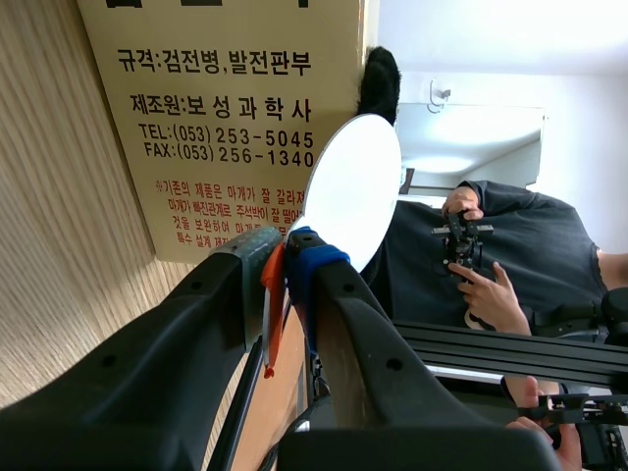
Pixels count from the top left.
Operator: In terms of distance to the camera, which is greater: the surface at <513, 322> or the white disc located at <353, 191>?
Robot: I think the surface at <513, 322>.
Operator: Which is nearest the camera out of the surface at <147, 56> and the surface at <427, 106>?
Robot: I'd say the surface at <147, 56>.
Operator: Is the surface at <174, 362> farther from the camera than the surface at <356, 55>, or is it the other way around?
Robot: The surface at <356, 55>.
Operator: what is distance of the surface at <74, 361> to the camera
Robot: 15.1 centimetres, roughly.
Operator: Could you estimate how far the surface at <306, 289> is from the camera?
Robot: Looks like 9.2 centimetres.
